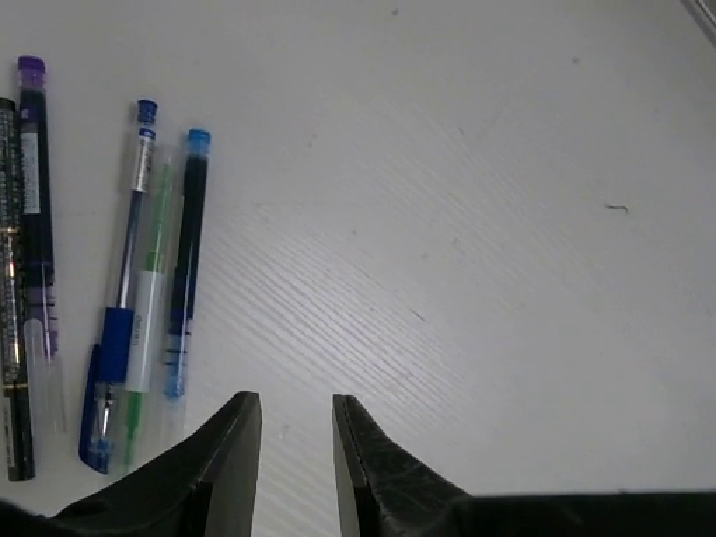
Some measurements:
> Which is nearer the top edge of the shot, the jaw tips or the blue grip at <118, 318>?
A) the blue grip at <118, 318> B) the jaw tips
A
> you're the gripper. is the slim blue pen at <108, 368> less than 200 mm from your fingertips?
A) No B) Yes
B
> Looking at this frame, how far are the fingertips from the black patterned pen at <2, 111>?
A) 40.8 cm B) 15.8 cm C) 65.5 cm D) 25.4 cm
B
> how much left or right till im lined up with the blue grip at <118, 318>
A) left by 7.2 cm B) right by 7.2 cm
A
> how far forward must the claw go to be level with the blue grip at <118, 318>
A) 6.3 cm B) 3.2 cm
A
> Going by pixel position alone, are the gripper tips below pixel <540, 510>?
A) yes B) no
B
